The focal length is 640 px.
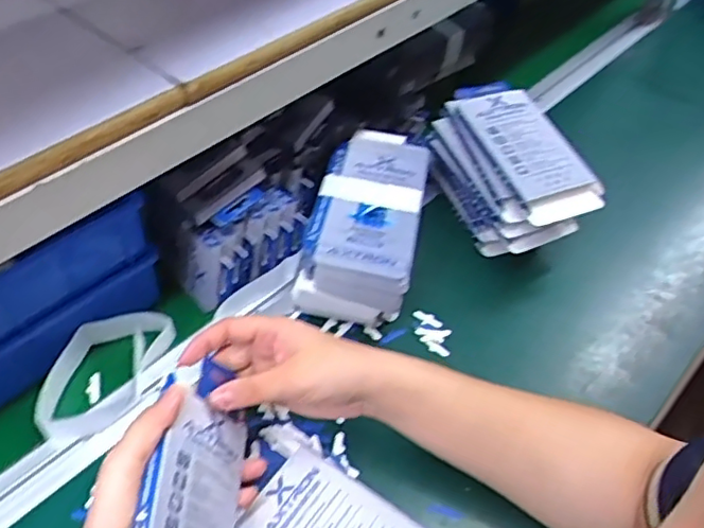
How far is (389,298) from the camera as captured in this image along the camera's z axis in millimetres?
539

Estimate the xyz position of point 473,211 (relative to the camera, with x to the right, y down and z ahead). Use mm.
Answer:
(120, -52, 634)

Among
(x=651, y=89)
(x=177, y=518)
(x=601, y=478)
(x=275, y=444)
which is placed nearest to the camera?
(x=177, y=518)

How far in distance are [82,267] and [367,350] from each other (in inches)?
9.47

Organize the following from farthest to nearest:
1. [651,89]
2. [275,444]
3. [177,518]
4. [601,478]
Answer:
[651,89], [275,444], [601,478], [177,518]

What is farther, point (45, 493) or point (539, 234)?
point (539, 234)

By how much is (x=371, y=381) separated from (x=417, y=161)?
249mm

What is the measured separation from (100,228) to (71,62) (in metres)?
0.141

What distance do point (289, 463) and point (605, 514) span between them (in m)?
0.224

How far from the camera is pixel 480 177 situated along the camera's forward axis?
61.0 cm

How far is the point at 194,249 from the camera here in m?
0.560

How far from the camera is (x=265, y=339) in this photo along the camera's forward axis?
46.3 centimetres

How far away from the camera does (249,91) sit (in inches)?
18.92

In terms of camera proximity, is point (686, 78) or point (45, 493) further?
point (686, 78)

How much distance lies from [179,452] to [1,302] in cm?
19.8

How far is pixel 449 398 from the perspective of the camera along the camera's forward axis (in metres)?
0.447

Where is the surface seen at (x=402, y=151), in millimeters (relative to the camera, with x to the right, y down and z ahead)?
(48, -109, 620)

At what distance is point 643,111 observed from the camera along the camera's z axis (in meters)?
0.960

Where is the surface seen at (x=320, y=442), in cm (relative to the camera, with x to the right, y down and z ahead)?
(-2.5, 14.0, 50.6)

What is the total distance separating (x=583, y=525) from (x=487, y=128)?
0.359m

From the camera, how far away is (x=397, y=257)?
532mm

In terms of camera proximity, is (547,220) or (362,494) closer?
(362,494)

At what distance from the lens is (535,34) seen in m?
0.912
